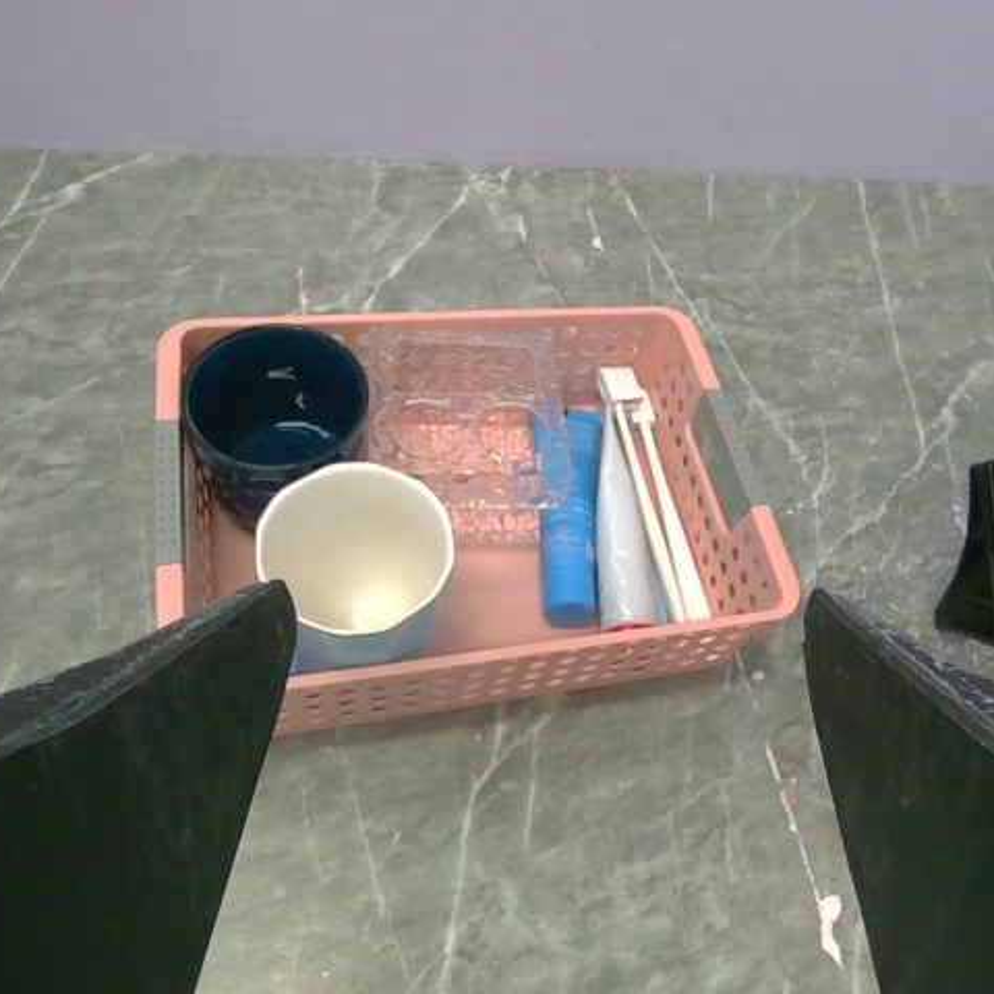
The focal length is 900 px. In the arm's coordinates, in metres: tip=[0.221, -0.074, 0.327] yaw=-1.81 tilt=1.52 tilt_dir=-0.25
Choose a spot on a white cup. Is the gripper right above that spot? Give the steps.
White cup: at (355, 568)
Spot straight below the gripper: (408, 943)
Gap right in the image ~ -0.046 m
Gap up in the image ~ 0.136 m
Image right, in the arm's axes = (cos(yaw), sin(yaw)) = (cos(-1.81), sin(-1.81)) = (-0.237, -0.972)
Image up, in the arm's axes = (-sin(yaw), cos(yaw)) = (0.972, -0.237)
Move = gap right * image right + gap up * image up = -0.046 * (-0.237, -0.972) + 0.136 * (0.972, -0.237) = (0.143, 0.012) m
New position = tip + move = (0.221, -0.074) + (0.143, 0.012) = (0.364, -0.062) m
Length of the move = sqrt(0.143**2 + 0.012**2) = 0.144 m
Lined up (within 0.02 m)? 0.144 >= 0.02, so no
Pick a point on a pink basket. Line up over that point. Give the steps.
Pink basket: at (752, 543)
Spot straight below the gripper: (408, 943)
Gap right in the image ~ 0.152 m
Gap up in the image ~ 0.187 m
Image right, in the arm's axes = (cos(yaw), sin(yaw)) = (cos(-1.81), sin(-1.81)) = (-0.237, -0.972)
Image up, in the arm's axes = (-sin(yaw), cos(yaw)) = (0.972, -0.237)
Move = gap right * image right + gap up * image up = 0.152 * (-0.237, -0.972) + 0.187 * (0.972, -0.237) = (0.146, -0.192) m
New position = tip + move = (0.221, -0.074) + (0.146, -0.192) = (0.367, -0.266) m
Length of the move = sqrt(0.146**2 + (-0.192)**2) = 0.241 m
Lined up already (within 0.02 m)? 0.241 >= 0.02, so no
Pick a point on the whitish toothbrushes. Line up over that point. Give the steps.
Whitish toothbrushes: at (640, 498)
Spot straight below the gripper: (408, 943)
Gap right in the image ~ 0.104 m
Gap up in the image ~ 0.239 m
Image right, in the arm's axes = (cos(yaw), sin(yaw)) = (cos(-1.81), sin(-1.81)) = (-0.237, -0.972)
Image up, in the arm's axes = (-sin(yaw), cos(yaw)) = (0.972, -0.237)
Move = gap right * image right + gap up * image up = 0.104 * (-0.237, -0.972) + 0.239 * (0.972, -0.237) = (0.208, -0.158) m
New position = tip + move = (0.221, -0.074) + (0.208, -0.158) = (0.429, -0.232) m
Length of the move = sqrt(0.208**2 + (-0.158)**2) = 0.261 m
Lined up already (within 0.02 m)? 0.261 >= 0.02, so no
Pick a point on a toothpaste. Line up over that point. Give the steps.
Toothpaste: at (570, 518)
Spot straight below the gripper: (408, 943)
Gap right in the image ~ 0.062 m
Gap up in the image ~ 0.217 m
Image right, in the arm's axes = (cos(yaw), sin(yaw)) = (cos(-1.81), sin(-1.81)) = (-0.237, -0.972)
Image up, in the arm's axes = (-sin(yaw), cos(yaw)) = (0.972, -0.237)
Move = gap right * image right + gap up * image up = 0.062 * (-0.237, -0.972) + 0.217 * (0.972, -0.237) = (0.196, -0.112) m
New position = tip + move = (0.221, -0.074) + (0.196, -0.112) = (0.417, -0.186) m
Length of the move = sqrt(0.196**2 + (-0.112)**2) = 0.226 m
Lined up already (within 0.02 m)? 0.226 >= 0.02, so no
